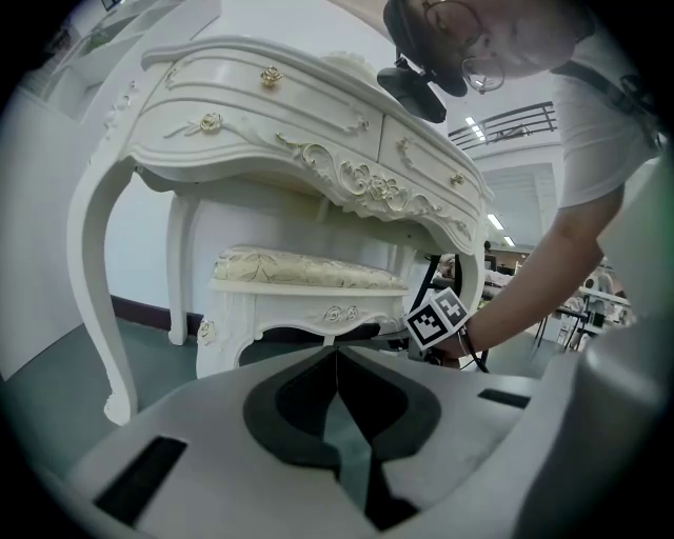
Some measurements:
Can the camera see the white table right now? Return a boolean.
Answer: True
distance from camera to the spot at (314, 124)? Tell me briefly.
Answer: Approximately 0.178 metres.
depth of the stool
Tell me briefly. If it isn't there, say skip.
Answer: It's about 0.196 metres away.
